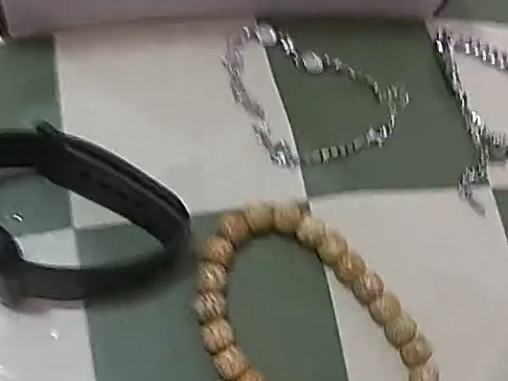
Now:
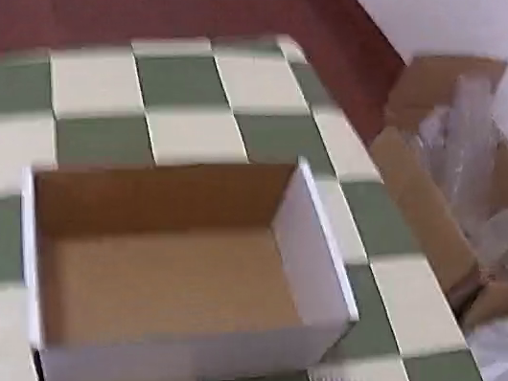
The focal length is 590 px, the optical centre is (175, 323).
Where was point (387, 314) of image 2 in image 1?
out of view
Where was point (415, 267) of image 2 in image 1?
out of view
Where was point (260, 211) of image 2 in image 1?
out of view
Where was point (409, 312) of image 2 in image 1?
out of view
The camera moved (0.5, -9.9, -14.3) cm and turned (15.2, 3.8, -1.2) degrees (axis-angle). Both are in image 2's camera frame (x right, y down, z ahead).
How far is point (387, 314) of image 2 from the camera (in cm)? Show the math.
In image 1: out of view, so can't triangulate
Estimated depth: about 41.9 cm
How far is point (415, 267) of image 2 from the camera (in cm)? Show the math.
In image 1: out of view, so can't triangulate
Estimated depth: about 44.3 cm
